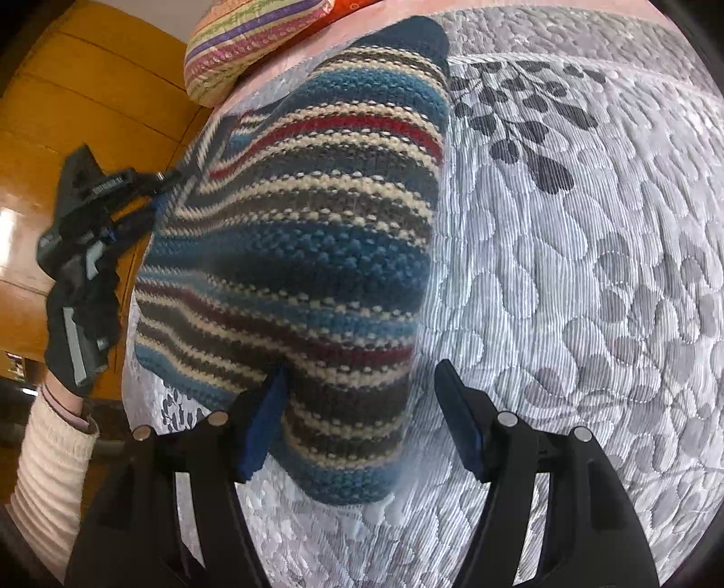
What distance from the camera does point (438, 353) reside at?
0.12 meters

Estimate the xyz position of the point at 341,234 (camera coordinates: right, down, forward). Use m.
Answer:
(-0.007, -0.021, 0.094)

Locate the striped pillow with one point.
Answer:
[254, 40]

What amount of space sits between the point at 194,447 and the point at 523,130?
8.30 inches

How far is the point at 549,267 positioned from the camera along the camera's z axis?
103 millimetres

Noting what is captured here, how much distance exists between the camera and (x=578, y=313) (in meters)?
0.09

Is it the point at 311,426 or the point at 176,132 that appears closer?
the point at 311,426

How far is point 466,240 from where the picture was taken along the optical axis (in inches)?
5.11

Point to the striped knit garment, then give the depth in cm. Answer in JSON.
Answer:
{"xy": [307, 253], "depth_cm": 9.7}

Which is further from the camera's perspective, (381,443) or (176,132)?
(176,132)

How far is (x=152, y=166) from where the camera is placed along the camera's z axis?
49.17 inches

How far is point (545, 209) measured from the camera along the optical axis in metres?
0.11

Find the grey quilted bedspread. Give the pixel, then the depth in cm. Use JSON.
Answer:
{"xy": [588, 271], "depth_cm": 9.3}

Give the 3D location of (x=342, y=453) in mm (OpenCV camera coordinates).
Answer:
(-8, 63, 98)

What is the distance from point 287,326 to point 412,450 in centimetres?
8.3

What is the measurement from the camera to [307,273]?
98mm

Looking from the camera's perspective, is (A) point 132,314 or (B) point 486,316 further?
(A) point 132,314

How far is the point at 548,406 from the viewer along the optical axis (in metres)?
0.09

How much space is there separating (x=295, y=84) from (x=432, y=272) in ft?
1.18

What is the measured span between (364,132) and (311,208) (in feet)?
0.13
